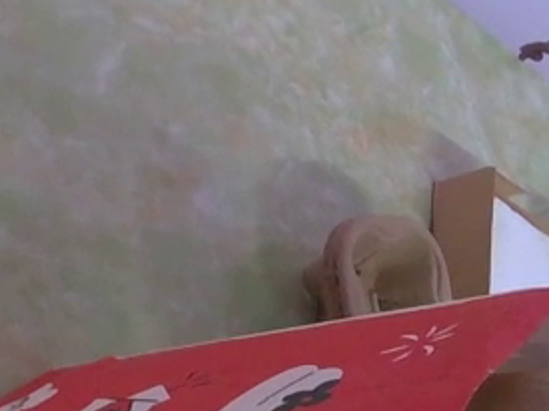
Find the depth of the surface at (110, 44).
The estimated depth of the surface at (110, 44) from the camera is 46.8 cm.
Measure the surface at (428, 156) to the surface at (366, 38), straight line.
In the real scene, the surface at (428, 156) and the surface at (366, 38) are separated by 11.1 cm, point to point.
Can you measure the surface at (110, 44) to the surface at (208, 28)?
The distance from the surface at (110, 44) to the surface at (208, 28) is 8.4 cm.
What is the distance between the surface at (306, 204) and the surface at (84, 214), measured point to point?
The distance of the surface at (306, 204) from the surface at (84, 214) is about 17.9 cm.
